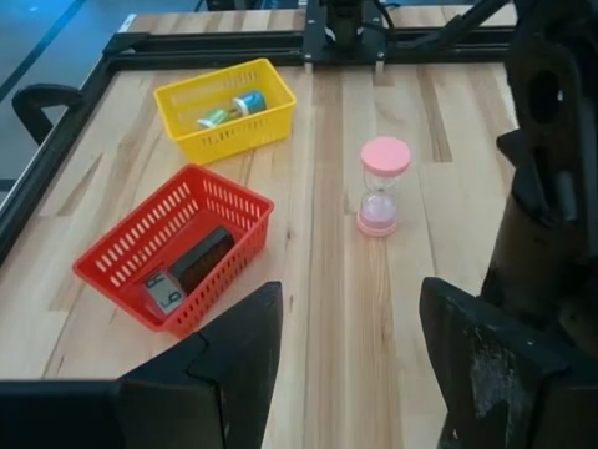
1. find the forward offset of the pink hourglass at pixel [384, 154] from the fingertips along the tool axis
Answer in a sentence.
The forward offset of the pink hourglass at pixel [384, 154] from the gripper's fingertips along the tool axis is 26.0 centimetres.
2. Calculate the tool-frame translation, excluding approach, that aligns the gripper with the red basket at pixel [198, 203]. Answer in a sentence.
To line the gripper up with the red basket at pixel [198, 203] in its own frame, it should move 14.2 centimetres left and 6.9 centimetres down.
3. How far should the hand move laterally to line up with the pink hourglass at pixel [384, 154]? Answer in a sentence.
Measured left/right from the fingertips, the pink hourglass at pixel [384, 154] sits 4.6 centimetres right.
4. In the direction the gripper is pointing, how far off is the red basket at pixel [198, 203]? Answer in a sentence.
The red basket at pixel [198, 203] lies ahead of the gripper tips, along the gripper axis, by 32.5 centimetres.
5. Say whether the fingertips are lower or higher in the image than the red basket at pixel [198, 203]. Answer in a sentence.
In the image, the fingertips appear lower than the red basket at pixel [198, 203].
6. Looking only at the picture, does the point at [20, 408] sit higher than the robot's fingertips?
No.
